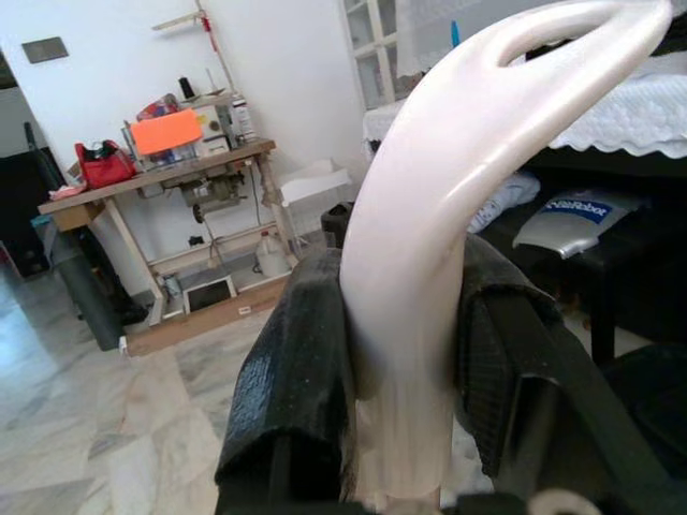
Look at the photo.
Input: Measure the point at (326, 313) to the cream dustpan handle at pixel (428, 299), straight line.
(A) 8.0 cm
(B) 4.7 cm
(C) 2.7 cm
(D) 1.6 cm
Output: D
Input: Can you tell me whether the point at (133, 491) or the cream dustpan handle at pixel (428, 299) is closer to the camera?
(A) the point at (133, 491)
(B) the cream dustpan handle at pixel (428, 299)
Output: B
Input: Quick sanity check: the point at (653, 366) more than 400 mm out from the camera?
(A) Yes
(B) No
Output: A
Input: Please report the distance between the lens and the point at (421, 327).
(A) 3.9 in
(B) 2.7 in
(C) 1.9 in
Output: B
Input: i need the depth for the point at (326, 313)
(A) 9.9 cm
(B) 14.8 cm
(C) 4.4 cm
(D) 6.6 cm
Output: D
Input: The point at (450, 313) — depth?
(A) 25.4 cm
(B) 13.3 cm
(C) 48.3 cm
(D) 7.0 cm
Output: D
